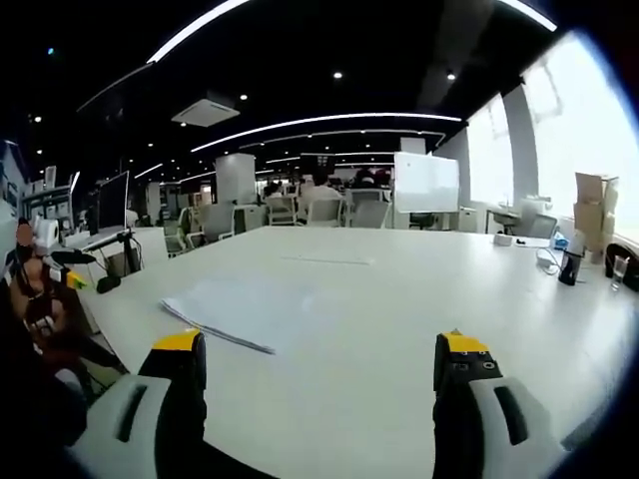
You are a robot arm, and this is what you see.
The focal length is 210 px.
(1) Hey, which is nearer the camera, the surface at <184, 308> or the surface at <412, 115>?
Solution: The surface at <184, 308>
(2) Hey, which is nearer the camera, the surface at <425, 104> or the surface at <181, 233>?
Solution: The surface at <181, 233>
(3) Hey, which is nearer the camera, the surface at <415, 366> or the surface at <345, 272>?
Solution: The surface at <415, 366>
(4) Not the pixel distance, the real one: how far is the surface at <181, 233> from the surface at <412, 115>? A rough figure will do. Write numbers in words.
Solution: Four hundred fifty-two centimetres
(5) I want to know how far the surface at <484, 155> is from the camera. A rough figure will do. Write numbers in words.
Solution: Two hundred seventy-two centimetres
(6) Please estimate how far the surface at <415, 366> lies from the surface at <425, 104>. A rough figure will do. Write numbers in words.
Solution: Four hundred fifty-one centimetres
